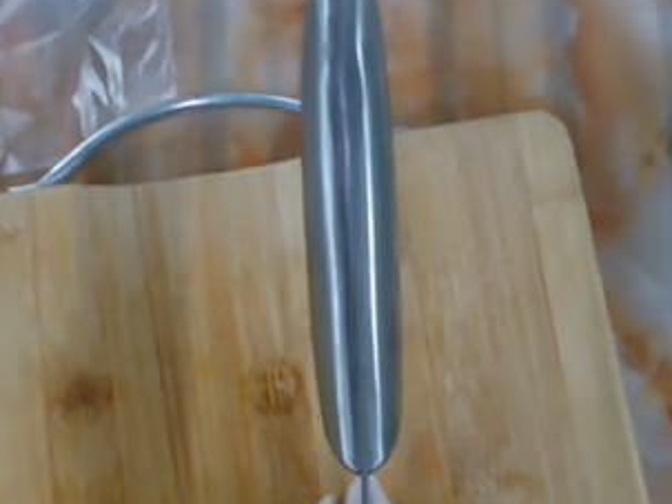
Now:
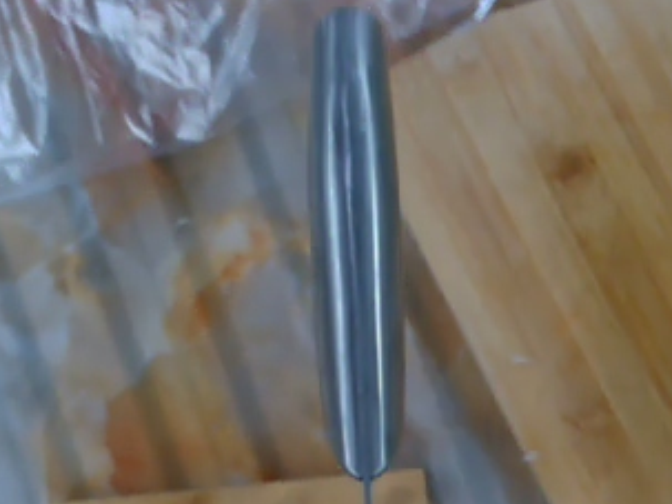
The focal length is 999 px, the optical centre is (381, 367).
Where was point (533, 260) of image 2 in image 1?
out of view
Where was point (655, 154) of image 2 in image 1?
[187, 413]
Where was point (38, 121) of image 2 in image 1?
out of view
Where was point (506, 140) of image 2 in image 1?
[16, 339]
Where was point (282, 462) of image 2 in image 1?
out of view
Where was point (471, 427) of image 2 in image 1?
out of view
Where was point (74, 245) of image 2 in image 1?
out of view
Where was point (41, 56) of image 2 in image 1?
out of view
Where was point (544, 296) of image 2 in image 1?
out of view
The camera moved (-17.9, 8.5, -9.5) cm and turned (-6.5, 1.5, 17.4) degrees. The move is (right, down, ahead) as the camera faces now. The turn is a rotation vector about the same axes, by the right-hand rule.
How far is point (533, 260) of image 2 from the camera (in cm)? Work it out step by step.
Match in image 1: out of view, so can't triangulate
Estimated depth: about 40.8 cm
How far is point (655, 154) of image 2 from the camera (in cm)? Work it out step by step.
Match in image 1: (187, 413)
Lens distortion: small
Corrected for the turn = (187, 413) rotated by (6.5, -1.5, -17.4) degrees = (166, 361)
Disparity in x = 166 - 655 = -489 px
Pixels from centre = 166 - 381 = -215 px
Depth = (focal length * move right - pixels from centre * move ahead) / disparity = (999 * (-17.9) - (-215) * (-9.5)) / (-489) = (-17882.1 - 2042.5) / (-489) = -19924.6 / (-489) = 40.7 cm
